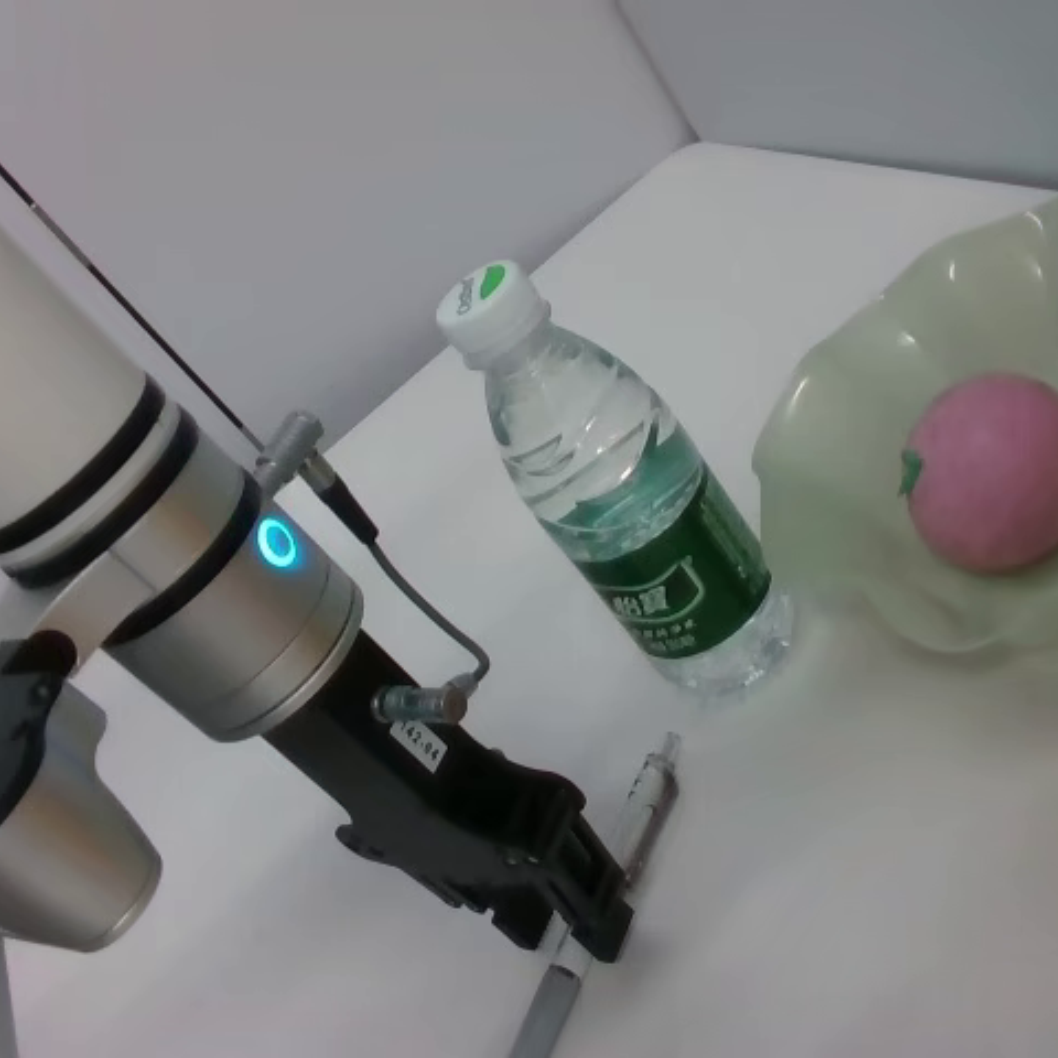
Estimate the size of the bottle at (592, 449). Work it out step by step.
Actual size ≈ 17.8 cm
Edge pixels: (469, 276), (757, 680)
Apparent size = √((757 - 469)² + (680 - 276)²) = 496 px
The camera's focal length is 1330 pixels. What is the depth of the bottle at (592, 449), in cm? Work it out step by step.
Depth = focal length × actual size / apparent size = 1330 × 17.8 / 496 = 47.7 cm
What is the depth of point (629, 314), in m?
0.760
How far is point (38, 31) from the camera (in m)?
0.744
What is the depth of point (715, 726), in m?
0.487
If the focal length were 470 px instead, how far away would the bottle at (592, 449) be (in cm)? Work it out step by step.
Depth = focal length × actual size / apparent size = 470 × 17.8 / 496 = 16.9 cm
